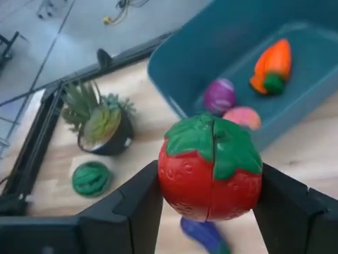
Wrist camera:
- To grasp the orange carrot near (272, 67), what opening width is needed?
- Just about 0.050 m.
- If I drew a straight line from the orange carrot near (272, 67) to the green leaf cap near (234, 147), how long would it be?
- My estimate is 0.284 m.
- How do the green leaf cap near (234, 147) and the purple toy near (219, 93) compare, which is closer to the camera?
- Should be the green leaf cap.
